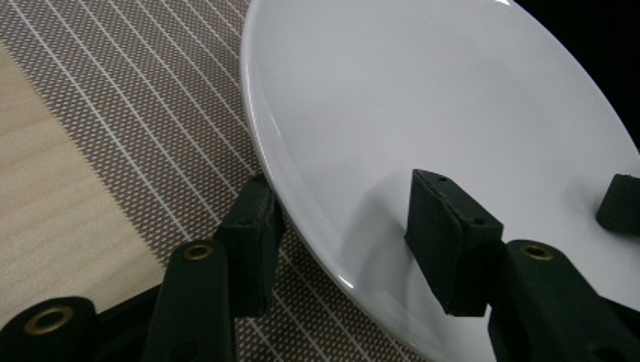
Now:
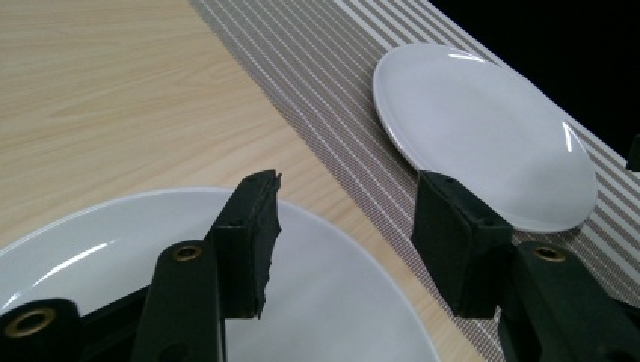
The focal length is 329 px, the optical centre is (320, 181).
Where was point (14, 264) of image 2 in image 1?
out of view
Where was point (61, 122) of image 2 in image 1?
out of view
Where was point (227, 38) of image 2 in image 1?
out of view
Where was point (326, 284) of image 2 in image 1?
out of view
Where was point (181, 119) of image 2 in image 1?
out of view
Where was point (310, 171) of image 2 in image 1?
[75, 207]
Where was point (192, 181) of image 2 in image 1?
out of view
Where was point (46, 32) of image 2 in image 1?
out of view
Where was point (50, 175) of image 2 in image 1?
out of view
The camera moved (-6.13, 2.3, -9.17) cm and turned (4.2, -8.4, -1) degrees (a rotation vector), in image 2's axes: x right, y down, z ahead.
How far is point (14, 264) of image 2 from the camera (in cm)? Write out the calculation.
Same point in image 1: out of view, so can't triangulate
Depth by eye: about 12.3 cm
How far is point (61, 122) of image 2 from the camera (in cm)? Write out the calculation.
Same point in image 1: out of view, so can't triangulate
Depth by eye: about 18.5 cm
